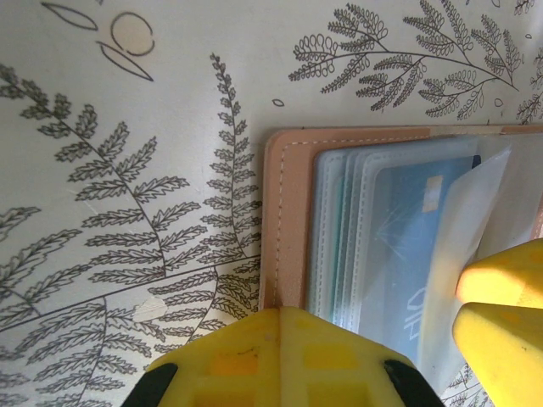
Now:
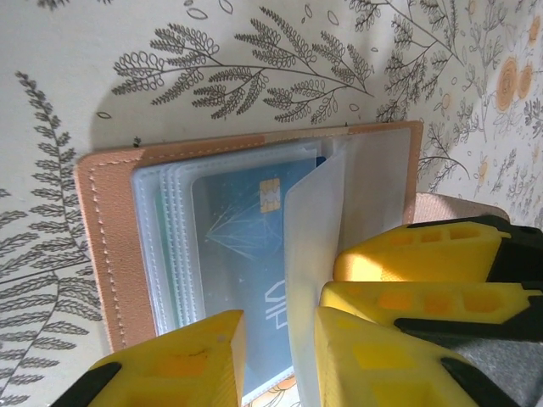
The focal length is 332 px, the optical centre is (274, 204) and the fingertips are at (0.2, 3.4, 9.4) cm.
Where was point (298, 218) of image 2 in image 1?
[449, 221]
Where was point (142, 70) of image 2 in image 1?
[317, 55]
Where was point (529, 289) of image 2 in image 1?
out of view
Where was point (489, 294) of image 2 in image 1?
out of view
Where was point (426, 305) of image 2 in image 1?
out of view
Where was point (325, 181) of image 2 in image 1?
[480, 183]
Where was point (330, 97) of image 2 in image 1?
[478, 90]
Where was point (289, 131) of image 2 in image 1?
[448, 125]
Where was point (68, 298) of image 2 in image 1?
[223, 296]
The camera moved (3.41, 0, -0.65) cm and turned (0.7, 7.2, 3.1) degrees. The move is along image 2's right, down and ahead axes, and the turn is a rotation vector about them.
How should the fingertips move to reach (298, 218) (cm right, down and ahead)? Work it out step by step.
Same point in image 1: (449, 221)
Lens distortion: small
Corrected for the turn = (449, 221) rotated by (-0.7, -7.2, -3.1) degrees = (400, 216)
Disparity in x = 400 − 298 = 102 px
Pixels from centre = 400 − 274 = 126 px
Depth = (focal length × move right − pixels from centre × move ahead) / disparity = (332 × 3.41 − 126 × (-0.65)) / 102 = (1132.12 − (-81.9)) / 102 = 1214.02 / 102 = 11.9 cm
Right of the camera = (x − centre x) × depth / focal length = (298 − 274) × 11.9 / 332 = 0.9 cm
Down from the camera = (y − centre y) × depth / focal length = (218 − 204) × 11.9 / 332 = 0.5 cm
Offset = (right, down, depth) − fingertips = (0.9, 0.5, 11.9) − (0.2, 3.4, 9.4) = (0.7, -2.9, 2.5) cm
Between the fingers? no
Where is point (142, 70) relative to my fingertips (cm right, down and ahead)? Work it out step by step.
Same point in image 1: (317, 55)
Lens distortion: small
Corrected for the turn = (317, 55) rotated by (-0.7, -7.2, -3.1) degrees = (267, 60)
Disparity in x = 267 − 142 = 125 px
Pixels from centre = 267 − 274 = -7 px
Depth = (focal length × move right − pixels from centre × move ahead) / disparity = (332 × 3.41 − (-7) × (-0.65)) / 125 = (1132.12 − 4.55) / 125 = 1127.57 / 125 = 9.0 cm
Right of the camera = (x − centre x) × depth / focal length = (142 − 274) × 9.0 / 332 = -3.6 cm
Down from the camera = (y − centre y) × depth / focal length = (70 − 204) × 9.0 / 332 = -3.6 cm
Offset = (right, down, depth) − fingertips = (-3.6, -3.6, 9.0) − (0.2, 3.4, 9.4) = (-3.8, -7.0, -0.4) cm
Between the fingers? no
